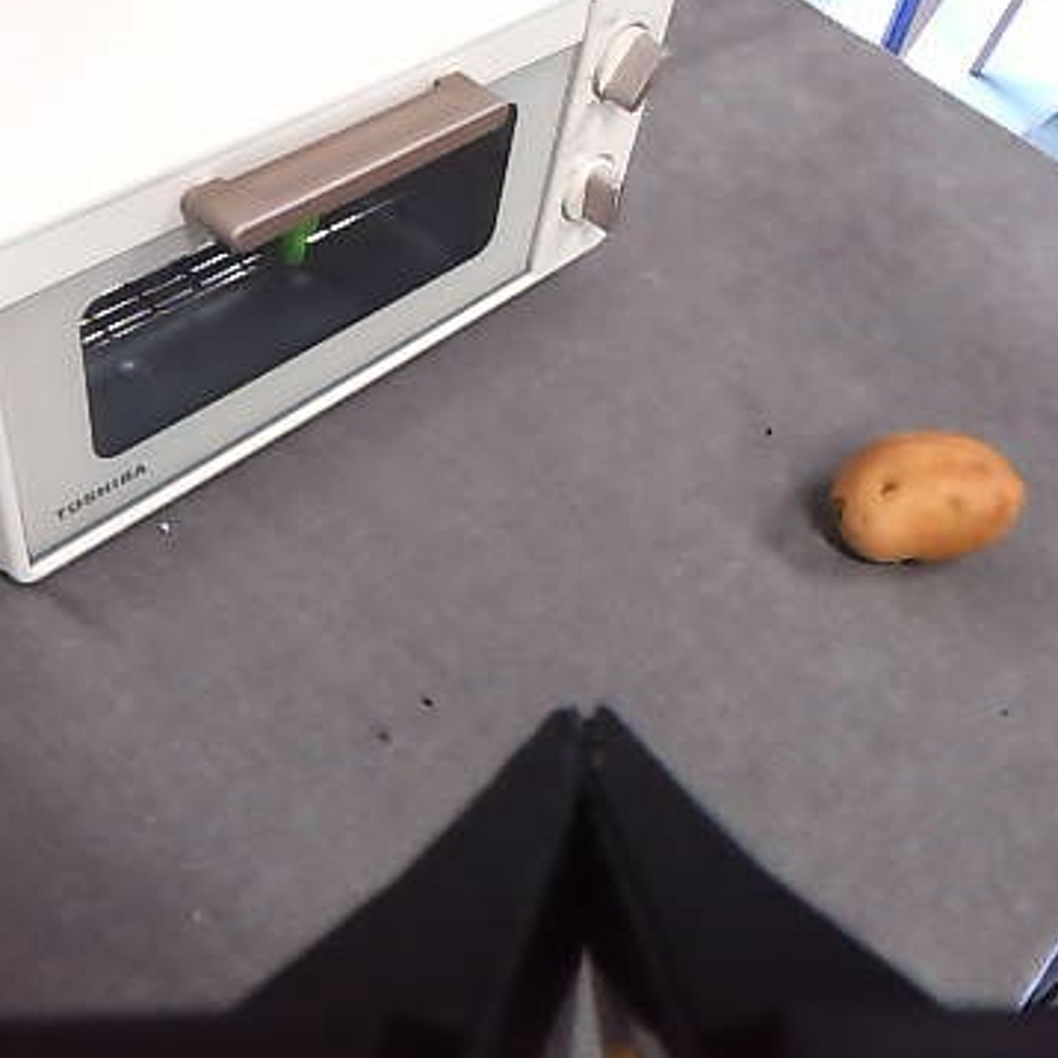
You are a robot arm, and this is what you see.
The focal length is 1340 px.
[INFO] object length the potato: 9.1 cm.
[INFO] object width the potato: 6.1 cm.
[INFO] lens-to-potato distance: 62.8 cm.
